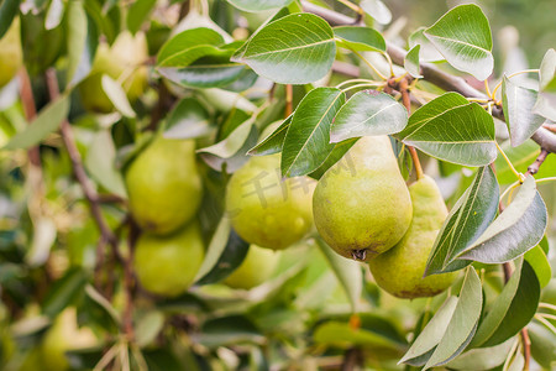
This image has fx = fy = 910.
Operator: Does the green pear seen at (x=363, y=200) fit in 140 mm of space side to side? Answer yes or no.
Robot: yes
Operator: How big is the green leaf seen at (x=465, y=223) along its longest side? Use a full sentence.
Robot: Taking its longest dimension, the green leaf seen at (x=465, y=223) measures about 73 mm.
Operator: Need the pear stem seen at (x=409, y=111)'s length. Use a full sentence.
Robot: The object referred to as the pear stem seen at (x=409, y=111) is roughly 71 mm long.
